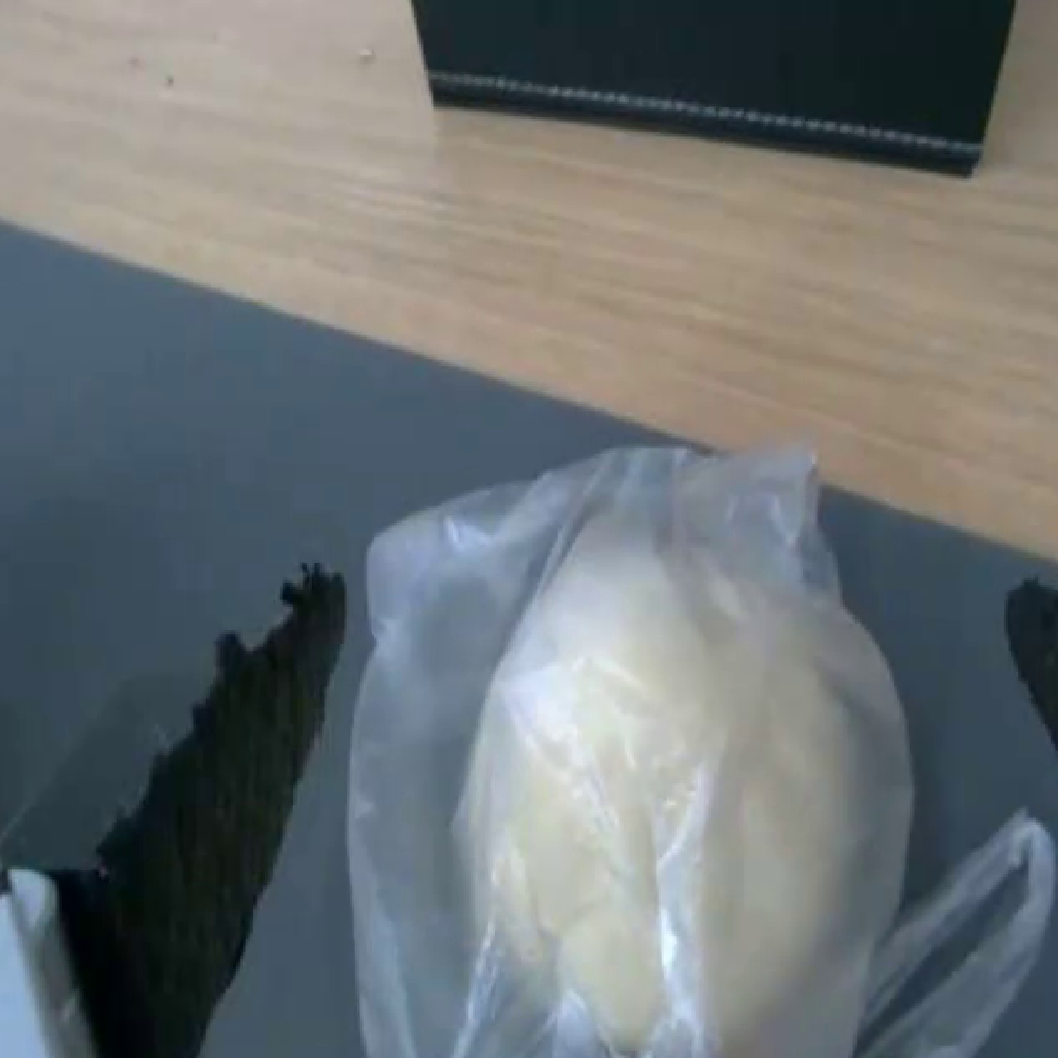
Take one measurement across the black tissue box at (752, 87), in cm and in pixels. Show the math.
Real size ≈ 19.7 cm
Endpoints: (431, 87), (993, 87)
Size in pixels = 993 - 431 = 562 px
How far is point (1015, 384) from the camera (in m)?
0.230
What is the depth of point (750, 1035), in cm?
12.8
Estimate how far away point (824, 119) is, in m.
0.268
